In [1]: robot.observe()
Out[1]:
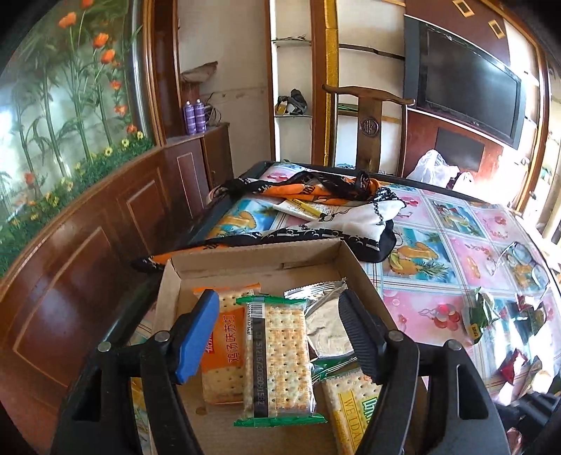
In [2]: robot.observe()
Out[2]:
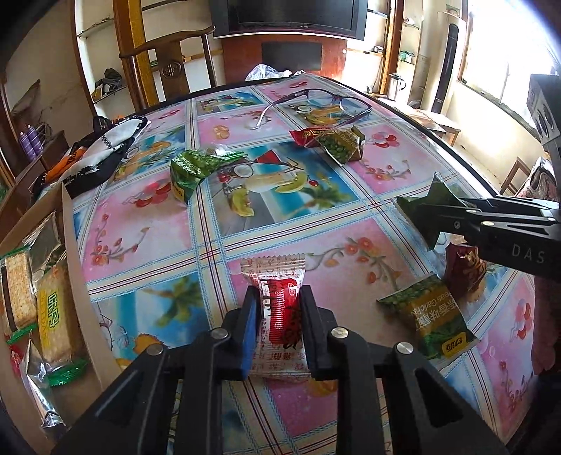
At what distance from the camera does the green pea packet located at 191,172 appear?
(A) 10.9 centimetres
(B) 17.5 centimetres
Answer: B
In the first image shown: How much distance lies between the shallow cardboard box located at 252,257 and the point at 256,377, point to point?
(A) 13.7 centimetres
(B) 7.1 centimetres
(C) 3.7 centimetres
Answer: A
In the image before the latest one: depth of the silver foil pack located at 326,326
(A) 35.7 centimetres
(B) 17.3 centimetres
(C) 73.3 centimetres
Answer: B
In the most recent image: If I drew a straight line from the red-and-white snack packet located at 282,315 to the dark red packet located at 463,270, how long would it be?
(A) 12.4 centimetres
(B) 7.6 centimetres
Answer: A
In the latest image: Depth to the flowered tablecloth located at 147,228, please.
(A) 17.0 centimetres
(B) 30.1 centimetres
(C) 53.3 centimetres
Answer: A
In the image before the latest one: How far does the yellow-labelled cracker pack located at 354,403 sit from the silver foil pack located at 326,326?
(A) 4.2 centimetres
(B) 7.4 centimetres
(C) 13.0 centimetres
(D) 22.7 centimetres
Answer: B
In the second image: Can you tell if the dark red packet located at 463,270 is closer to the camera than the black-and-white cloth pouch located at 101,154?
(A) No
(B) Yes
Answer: B
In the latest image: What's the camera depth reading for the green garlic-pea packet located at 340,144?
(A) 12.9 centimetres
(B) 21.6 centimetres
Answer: B
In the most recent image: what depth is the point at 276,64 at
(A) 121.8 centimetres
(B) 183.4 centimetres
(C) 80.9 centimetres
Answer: A
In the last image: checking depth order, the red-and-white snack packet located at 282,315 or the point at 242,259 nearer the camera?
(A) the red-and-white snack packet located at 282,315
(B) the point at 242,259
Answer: A
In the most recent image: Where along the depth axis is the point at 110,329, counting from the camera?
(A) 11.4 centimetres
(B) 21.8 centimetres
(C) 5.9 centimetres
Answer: A
